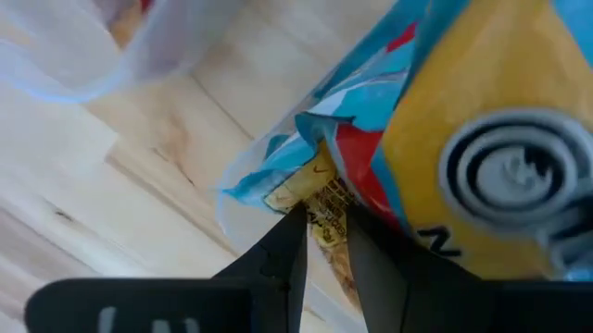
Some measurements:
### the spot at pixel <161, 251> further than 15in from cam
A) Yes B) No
B) No

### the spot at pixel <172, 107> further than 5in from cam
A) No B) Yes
B) Yes

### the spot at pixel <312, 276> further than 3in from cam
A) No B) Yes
B) Yes

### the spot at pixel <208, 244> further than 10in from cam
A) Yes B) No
B) No

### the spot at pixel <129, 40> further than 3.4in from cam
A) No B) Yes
B) Yes

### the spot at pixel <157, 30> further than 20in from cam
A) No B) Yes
A) No

